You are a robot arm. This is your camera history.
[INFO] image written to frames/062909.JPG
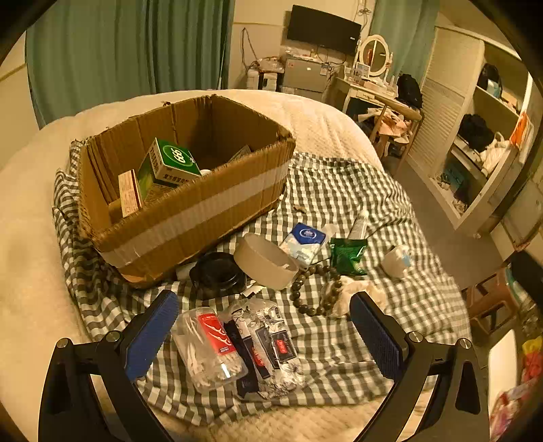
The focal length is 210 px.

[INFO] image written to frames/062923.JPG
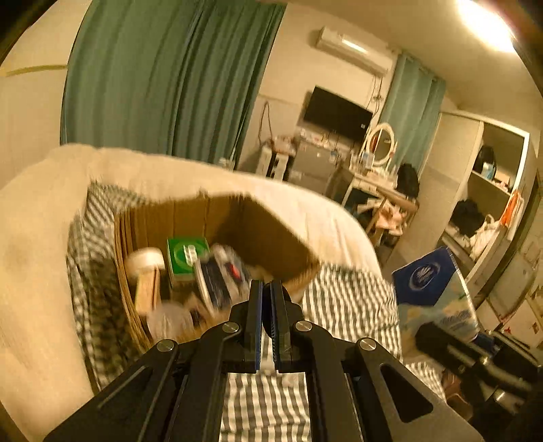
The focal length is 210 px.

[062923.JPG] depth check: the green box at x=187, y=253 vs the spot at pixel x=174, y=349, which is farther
the green box at x=187, y=253

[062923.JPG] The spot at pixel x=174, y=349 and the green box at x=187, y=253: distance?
about 11.4 inches

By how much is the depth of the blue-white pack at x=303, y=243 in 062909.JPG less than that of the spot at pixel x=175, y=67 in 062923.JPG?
48.5 inches

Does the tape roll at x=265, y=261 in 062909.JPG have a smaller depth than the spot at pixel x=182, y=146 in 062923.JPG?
yep

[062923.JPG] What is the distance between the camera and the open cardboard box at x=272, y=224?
about 15.1 inches

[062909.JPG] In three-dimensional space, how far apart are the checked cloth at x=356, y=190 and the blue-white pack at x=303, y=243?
about 8.6 inches

